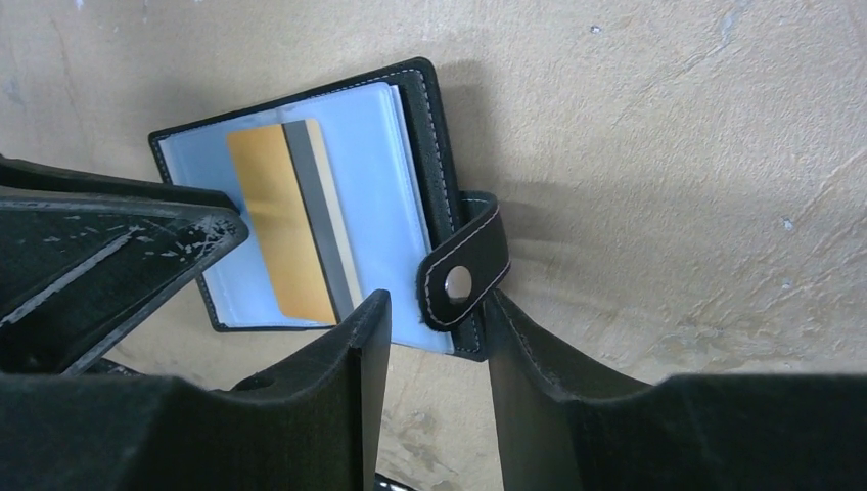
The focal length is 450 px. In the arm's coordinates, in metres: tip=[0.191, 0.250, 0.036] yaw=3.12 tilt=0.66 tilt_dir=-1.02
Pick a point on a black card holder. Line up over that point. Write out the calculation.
Black card holder: at (476, 232)
Going straight down, the gripper lands at: (466, 268)
Offset right in the picture ≈ 0.014 m
Offset up in the picture ≈ 0.026 m
Picture right, in the arm's axes = (cos(yaw), sin(yaw)) = (cos(3.12), sin(3.12)) = (-1.000, 0.022)
Picture up, in the arm's axes = (-sin(yaw), cos(yaw)) = (-0.022, -1.000)
Move = offset right × picture right + offset up × picture up = 0.014 × (-1.000, 0.022) + 0.026 × (-0.022, -1.000) = (-0.015, -0.026) m
Target = tip + move = (0.191, 0.250) + (-0.015, -0.026) = (0.176, 0.224) m
Distance to move = √((-0.015)² + (-0.026)²) = 0.030 m
Lined up to begin with (within 0.02 m)? 0.030 ≥ 0.02, so no
